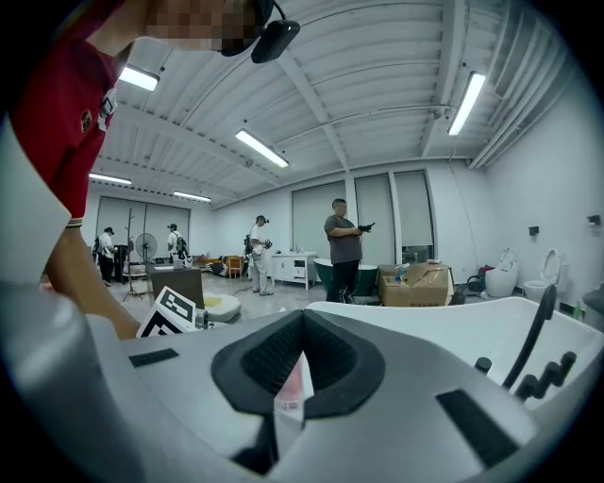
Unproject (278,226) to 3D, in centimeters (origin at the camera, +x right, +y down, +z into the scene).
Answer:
(-72.3, -37.1, 413.4)

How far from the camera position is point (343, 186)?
3410 mm

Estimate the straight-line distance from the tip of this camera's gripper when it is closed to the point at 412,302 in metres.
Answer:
1.921

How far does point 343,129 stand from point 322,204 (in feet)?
6.103

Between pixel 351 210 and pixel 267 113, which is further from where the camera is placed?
pixel 351 210

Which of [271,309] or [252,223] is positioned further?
[252,223]

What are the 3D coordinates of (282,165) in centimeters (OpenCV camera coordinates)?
(-41.7, -148.3, 265.2)

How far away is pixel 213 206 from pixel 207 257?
2.118m

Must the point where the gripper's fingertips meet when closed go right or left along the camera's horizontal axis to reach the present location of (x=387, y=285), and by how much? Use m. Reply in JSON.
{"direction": "right", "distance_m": 1.058}

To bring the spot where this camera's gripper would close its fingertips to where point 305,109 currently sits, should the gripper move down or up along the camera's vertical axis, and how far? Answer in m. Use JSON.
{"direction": "up", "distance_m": 2.000}

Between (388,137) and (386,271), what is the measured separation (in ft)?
8.231

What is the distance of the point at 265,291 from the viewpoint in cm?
295.0

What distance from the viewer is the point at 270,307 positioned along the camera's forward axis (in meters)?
2.268

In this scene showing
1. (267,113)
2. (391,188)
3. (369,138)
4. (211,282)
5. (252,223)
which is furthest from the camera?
(252,223)

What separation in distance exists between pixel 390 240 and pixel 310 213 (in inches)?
81.64

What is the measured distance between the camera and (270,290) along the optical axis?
3.133m

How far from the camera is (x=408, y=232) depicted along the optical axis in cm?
274.0

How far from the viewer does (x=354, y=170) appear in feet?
10.577

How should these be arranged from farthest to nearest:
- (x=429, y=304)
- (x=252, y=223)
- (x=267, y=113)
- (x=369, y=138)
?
(x=252, y=223) → (x=369, y=138) → (x=267, y=113) → (x=429, y=304)

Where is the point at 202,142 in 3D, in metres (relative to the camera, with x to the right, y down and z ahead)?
(-1.813, -1.737, 1.949)

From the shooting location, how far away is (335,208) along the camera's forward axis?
2.068m

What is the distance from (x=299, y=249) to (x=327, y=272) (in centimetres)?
140.8

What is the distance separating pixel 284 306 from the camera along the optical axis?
7.615 ft

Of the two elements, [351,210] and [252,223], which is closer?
[351,210]

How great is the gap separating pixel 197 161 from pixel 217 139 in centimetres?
101.7

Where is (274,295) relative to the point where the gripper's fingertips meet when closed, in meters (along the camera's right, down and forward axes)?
(-0.599, 1.113, 2.697)

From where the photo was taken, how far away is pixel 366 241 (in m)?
3.156
